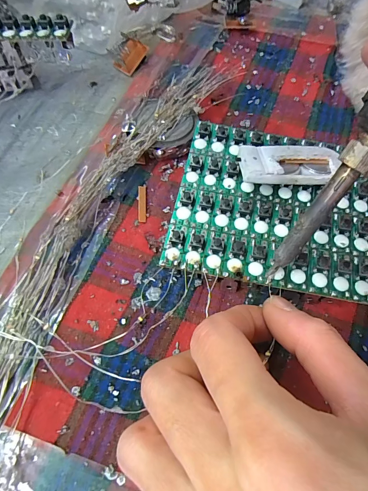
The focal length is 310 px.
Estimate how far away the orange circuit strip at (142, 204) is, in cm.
16.6
